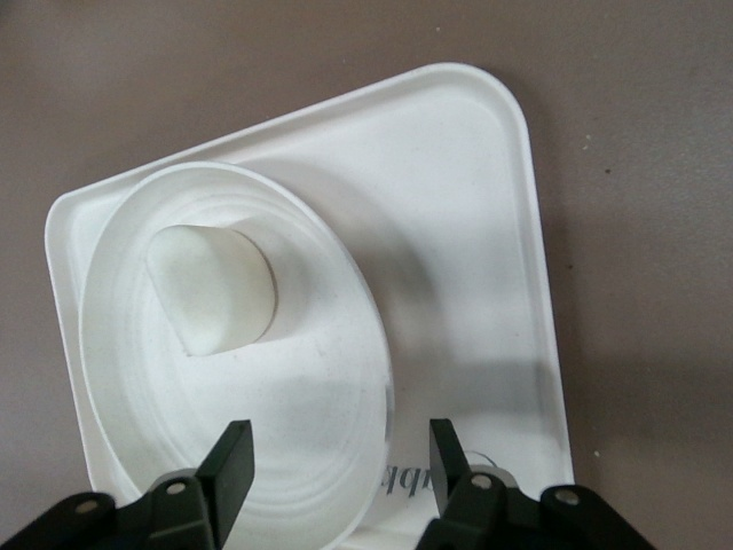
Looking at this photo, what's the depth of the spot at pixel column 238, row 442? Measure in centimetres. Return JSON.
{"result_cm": 14.1}
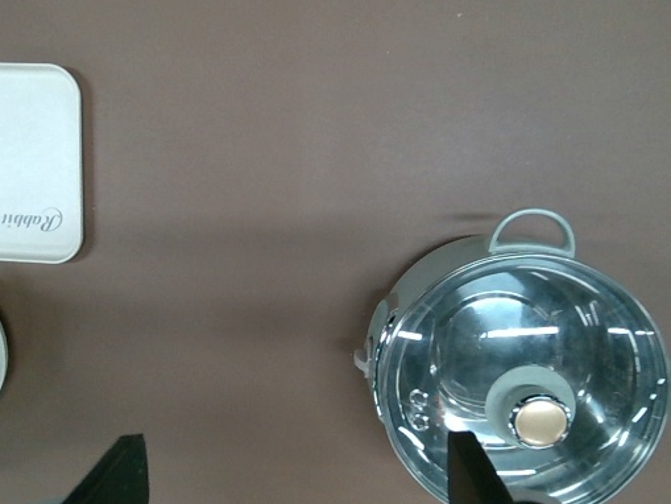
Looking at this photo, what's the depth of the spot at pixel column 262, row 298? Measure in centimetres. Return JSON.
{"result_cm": 57.7}
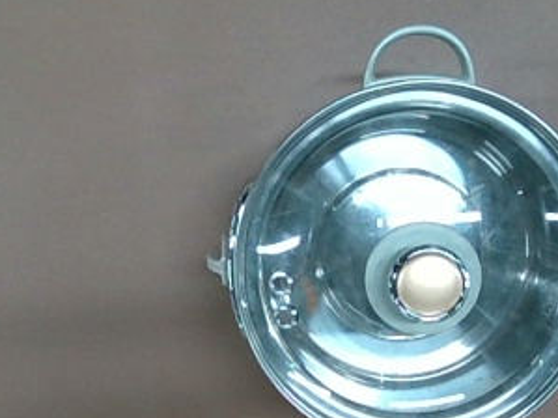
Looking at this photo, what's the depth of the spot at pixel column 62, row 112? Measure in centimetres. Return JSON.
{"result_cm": 60.6}
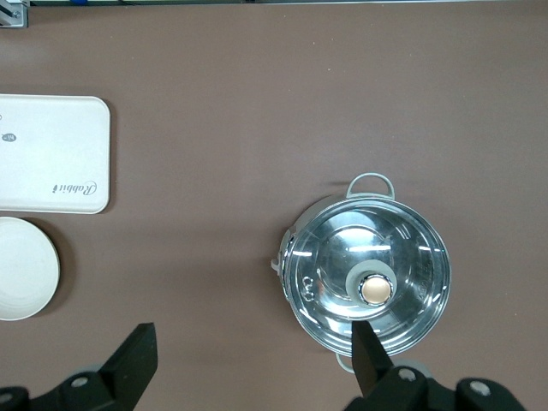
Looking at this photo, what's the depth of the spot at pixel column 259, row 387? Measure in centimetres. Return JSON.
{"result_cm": 64.1}
